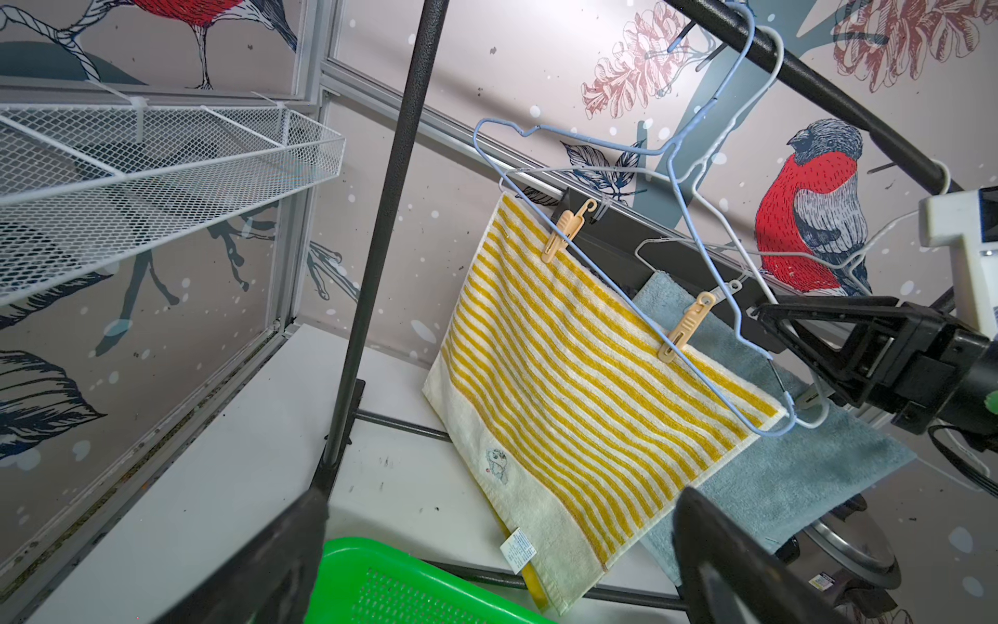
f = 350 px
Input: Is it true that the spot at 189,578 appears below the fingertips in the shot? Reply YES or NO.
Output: YES
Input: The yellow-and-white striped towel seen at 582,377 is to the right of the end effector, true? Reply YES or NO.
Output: YES
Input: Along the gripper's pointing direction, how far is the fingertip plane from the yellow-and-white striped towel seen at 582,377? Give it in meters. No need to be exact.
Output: 0.24 m
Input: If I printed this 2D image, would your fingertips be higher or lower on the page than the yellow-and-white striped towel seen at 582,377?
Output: lower
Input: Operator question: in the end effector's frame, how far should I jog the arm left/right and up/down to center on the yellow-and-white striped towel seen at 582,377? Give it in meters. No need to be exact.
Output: right 0.09 m and down 0.14 m
